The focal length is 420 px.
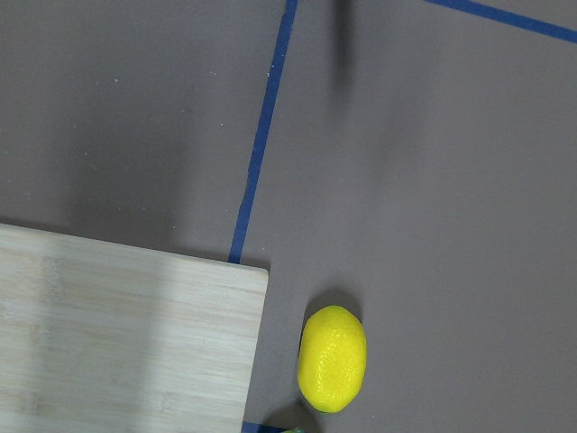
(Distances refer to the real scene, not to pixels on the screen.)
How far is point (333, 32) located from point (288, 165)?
4.54 inches

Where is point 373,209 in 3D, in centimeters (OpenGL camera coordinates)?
(7.2, 0.5, -35.9)

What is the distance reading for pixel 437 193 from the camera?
1.185ft

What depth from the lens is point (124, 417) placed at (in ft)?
1.127

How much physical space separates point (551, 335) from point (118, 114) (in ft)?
1.394

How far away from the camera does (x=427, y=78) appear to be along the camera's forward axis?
0.353 m

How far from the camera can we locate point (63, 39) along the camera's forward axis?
33.1cm

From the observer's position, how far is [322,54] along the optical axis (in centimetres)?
34.6

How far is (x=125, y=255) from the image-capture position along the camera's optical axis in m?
0.335

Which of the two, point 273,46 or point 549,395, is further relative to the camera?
point 549,395

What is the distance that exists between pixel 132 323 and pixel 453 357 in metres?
0.279

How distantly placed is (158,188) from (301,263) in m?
0.136

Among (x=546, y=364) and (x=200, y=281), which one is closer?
(x=200, y=281)

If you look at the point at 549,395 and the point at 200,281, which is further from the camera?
the point at 549,395

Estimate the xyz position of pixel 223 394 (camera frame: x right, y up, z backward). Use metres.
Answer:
(-0.056, -0.150, -0.348)

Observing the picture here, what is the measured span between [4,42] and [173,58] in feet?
0.434

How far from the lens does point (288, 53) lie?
1.128 feet

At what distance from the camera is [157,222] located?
0.347 meters

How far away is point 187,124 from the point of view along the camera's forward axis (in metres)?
0.343

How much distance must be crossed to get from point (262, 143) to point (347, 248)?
0.376 feet

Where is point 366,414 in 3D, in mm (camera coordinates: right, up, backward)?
(68, -177, -370)
